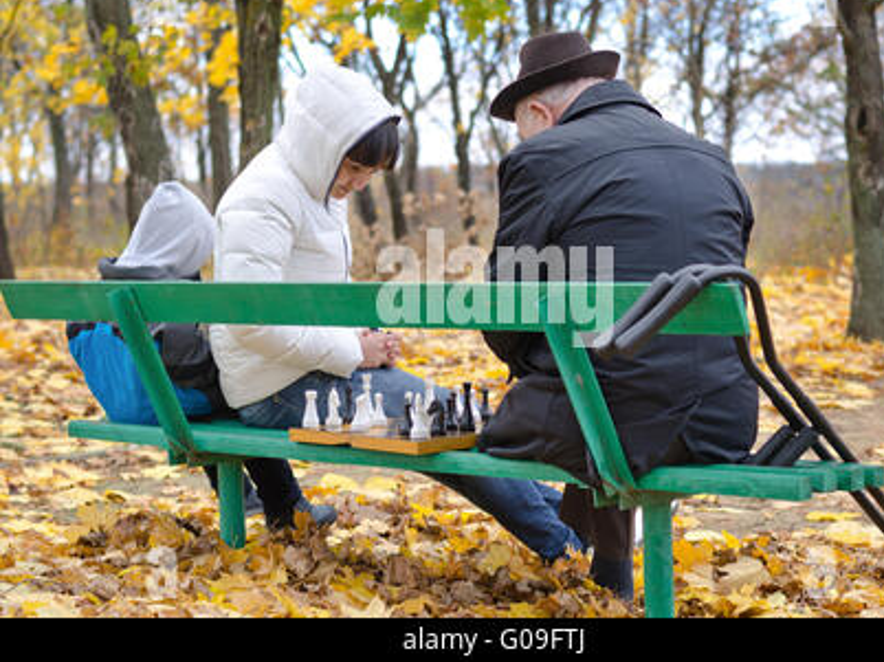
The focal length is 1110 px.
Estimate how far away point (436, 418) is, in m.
3.311
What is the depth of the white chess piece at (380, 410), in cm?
345.3
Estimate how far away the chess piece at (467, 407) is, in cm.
339.8
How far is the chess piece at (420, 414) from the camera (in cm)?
321.5
